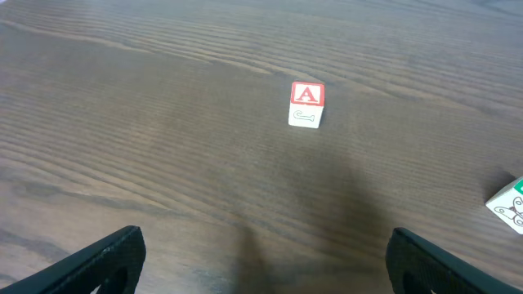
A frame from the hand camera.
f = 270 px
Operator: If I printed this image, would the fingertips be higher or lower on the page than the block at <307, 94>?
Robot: lower
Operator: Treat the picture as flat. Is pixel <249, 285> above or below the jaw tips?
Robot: below
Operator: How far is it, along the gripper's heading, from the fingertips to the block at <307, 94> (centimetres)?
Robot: 16.8
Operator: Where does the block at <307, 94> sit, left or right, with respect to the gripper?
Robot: right
